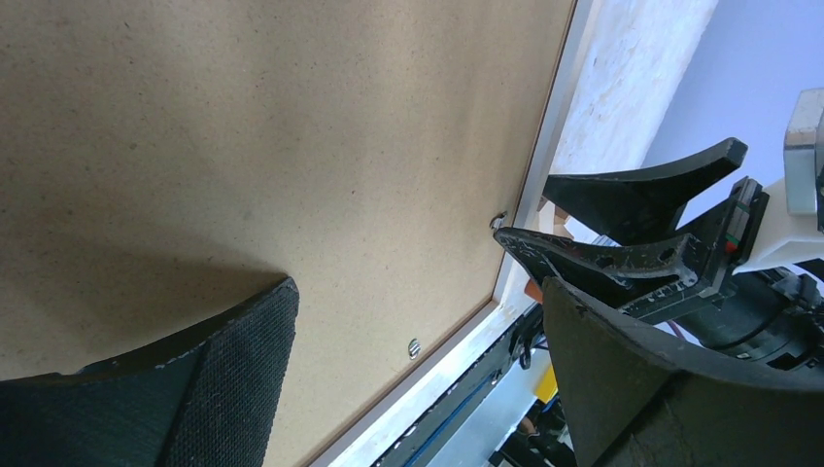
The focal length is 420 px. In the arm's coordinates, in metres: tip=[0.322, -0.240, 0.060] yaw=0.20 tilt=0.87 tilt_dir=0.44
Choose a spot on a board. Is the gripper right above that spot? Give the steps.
Board: pixel (243, 146)
Spot straight below the gripper: (352, 245)
Offset right in the picture ~ -0.033 m
Offset up in the picture ~ 0.058 m
Picture right, in the arm's axes = (cos(yaw), sin(yaw)) = (cos(0.20), sin(0.20)) = (0.980, 0.199)
Picture up, in the arm's axes = (-sin(yaw), cos(yaw)) = (-0.199, 0.980)
Move = offset right * picture right + offset up * picture up = -0.033 * (0.980, 0.199) + 0.058 * (-0.199, 0.980) = (-0.044, 0.050) m
Target = tip + move = (0.322, -0.240) + (-0.044, 0.050) = (0.278, -0.190) m
Length of the move = sqrt((-0.044)**2 + 0.050**2) = 0.067 m
Lined up (within 0.02 m)? 0.067 >= 0.02, so no
